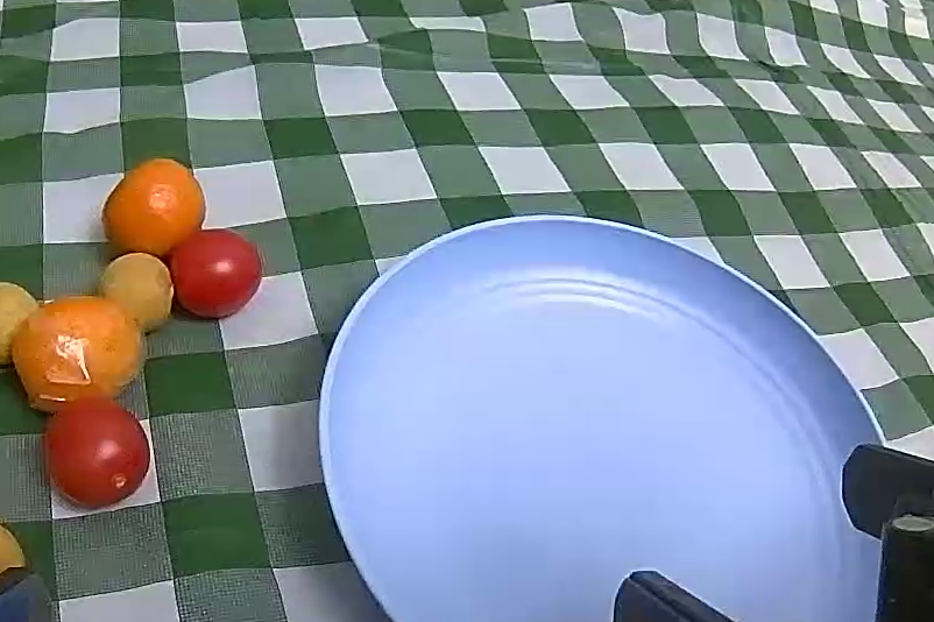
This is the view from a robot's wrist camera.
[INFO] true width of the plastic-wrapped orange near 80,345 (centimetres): 4
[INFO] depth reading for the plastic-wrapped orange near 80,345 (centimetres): 25
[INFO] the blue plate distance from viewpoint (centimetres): 29
